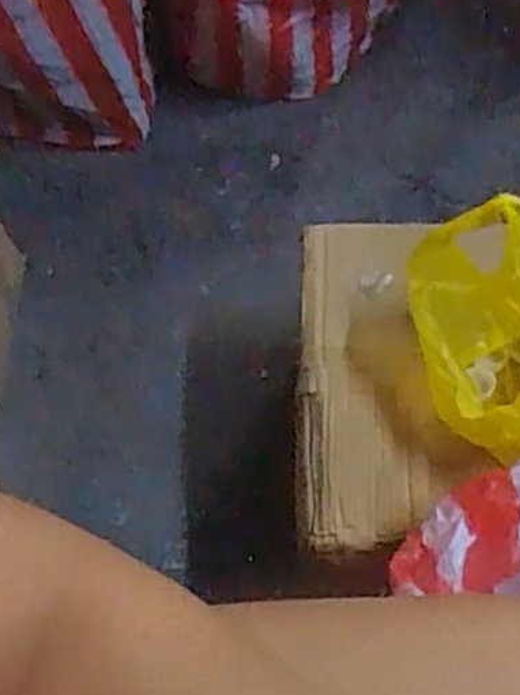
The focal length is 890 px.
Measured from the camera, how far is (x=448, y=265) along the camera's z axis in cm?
77.4

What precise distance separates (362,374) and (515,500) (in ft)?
0.691

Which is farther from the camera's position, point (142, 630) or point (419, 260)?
point (419, 260)

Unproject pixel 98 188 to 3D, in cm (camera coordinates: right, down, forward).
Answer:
(-22.7, -22.1, 128.7)

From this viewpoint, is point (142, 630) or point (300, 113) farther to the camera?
point (300, 113)

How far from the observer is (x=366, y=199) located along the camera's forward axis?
1321 mm

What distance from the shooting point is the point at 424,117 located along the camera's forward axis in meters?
1.379

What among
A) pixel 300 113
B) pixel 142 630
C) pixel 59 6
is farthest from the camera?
pixel 300 113

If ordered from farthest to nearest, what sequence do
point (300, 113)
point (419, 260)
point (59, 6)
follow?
point (300, 113), point (59, 6), point (419, 260)

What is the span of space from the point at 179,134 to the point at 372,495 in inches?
28.56

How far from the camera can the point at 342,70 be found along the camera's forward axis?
1362 millimetres

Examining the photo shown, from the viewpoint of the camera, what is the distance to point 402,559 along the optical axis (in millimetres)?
683

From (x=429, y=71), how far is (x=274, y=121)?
0.267 m

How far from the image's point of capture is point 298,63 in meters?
1.275

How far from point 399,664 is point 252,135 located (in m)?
1.023

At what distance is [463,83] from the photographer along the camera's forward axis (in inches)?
55.68

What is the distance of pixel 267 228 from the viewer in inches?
50.93

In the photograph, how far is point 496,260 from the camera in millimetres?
772

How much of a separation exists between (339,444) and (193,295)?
47.3 cm

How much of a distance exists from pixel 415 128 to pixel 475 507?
82.6 centimetres

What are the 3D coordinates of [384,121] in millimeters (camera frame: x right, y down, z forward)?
(189, -337, 1376)

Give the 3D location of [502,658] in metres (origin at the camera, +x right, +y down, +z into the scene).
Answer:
(0.123, 0.157, 0.437)

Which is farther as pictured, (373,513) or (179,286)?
(179,286)
